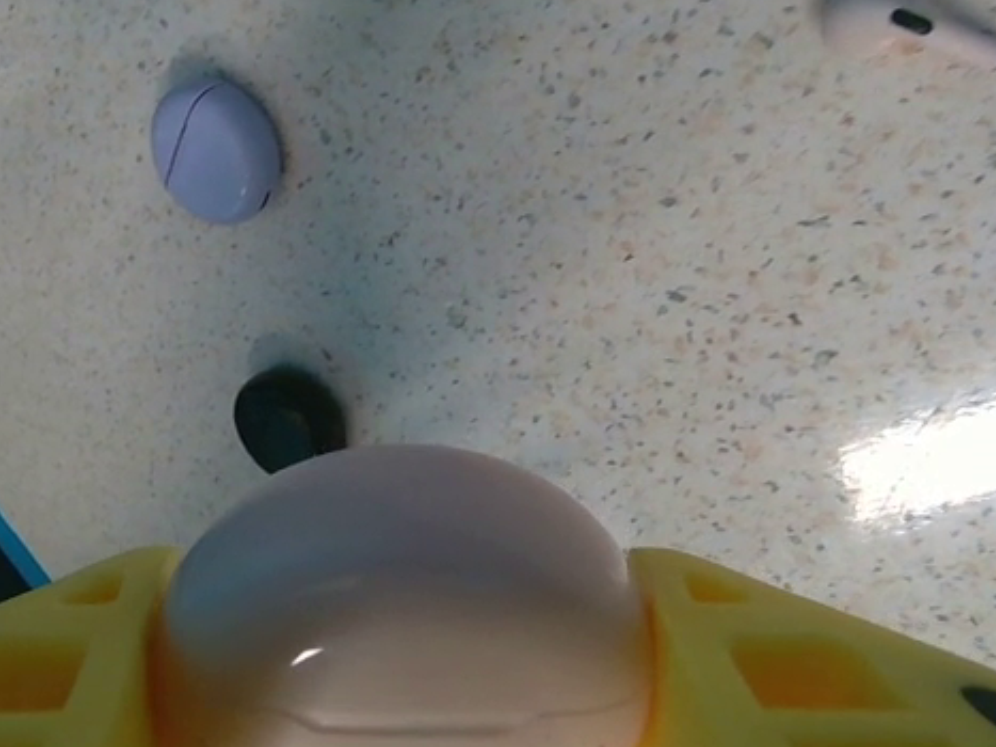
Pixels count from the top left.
Moving the pale pink charging case at pixel (402, 611) over to the closed lilac case at pixel (214, 152) requires a horizontal shift in the frame to the left.
the black case at pixel (286, 417) is the destination; in depth from the camera, the pale pink charging case at pixel (402, 611) goes farther
The closed lilac case at pixel (214, 152) is the target; the vertical direction the black case at pixel (286, 417) needs to travel in the image is up.
